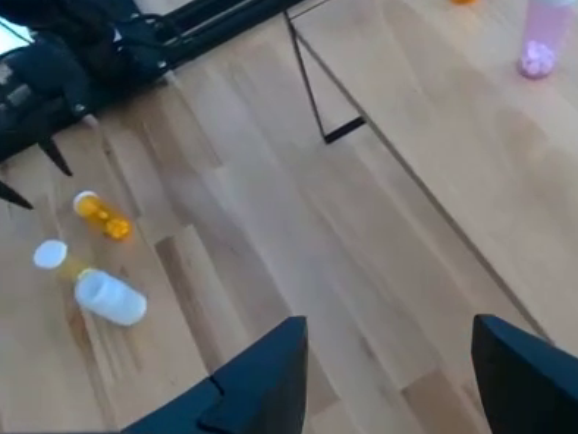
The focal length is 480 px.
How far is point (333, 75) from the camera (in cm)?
34.1
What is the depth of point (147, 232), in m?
0.486
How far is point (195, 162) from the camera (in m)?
0.518
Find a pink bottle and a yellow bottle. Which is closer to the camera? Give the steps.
Pink bottle: at (537, 37), depth ≈ 28.7 cm
Yellow bottle: at (90, 207), depth ≈ 48.2 cm
Compare the depths: 28.7 < 48.2
Answer: pink bottle
